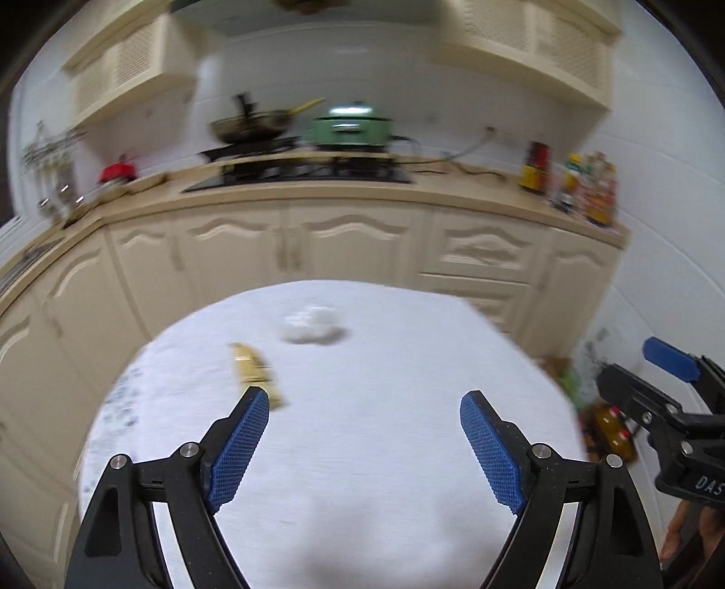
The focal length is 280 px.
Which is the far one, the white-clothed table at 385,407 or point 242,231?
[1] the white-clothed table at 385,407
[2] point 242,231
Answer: 2
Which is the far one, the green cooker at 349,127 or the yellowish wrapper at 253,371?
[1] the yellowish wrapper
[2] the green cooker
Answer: 2
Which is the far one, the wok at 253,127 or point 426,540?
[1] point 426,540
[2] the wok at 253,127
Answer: 2
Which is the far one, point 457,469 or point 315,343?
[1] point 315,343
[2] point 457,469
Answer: 1
